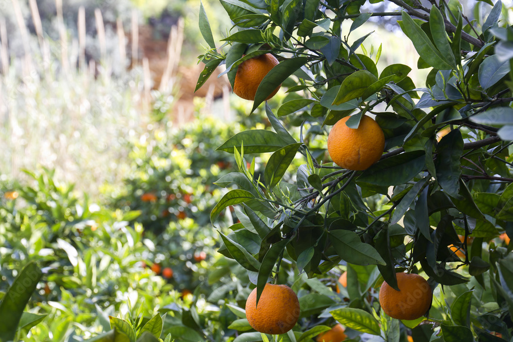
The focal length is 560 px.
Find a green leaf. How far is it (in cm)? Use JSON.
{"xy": [16, 302], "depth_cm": 53.4}
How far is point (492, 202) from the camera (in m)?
0.799
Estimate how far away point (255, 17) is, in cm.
71.7
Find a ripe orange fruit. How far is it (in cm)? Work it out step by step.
Position in the image: (356, 144)
Endpoints: (328, 149), (384, 138)
Apparent size = sqrt((384 - 328)^2 + (149 - 138)^2) = 57 px
Actual size: about 6.7 cm
Distance from the camera = focal length * actual size / apparent size = 560 * 6.7 / 57 = 65.8 cm
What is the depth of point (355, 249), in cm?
66.6
